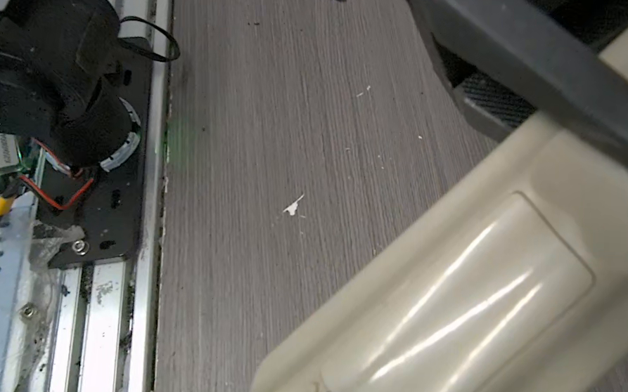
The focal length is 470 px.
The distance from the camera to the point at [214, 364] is 35.8cm.
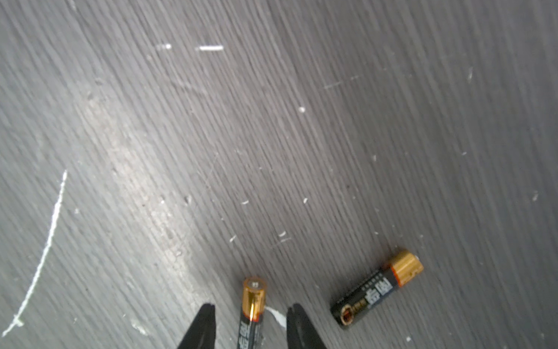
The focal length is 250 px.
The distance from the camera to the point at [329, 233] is 11.5cm.
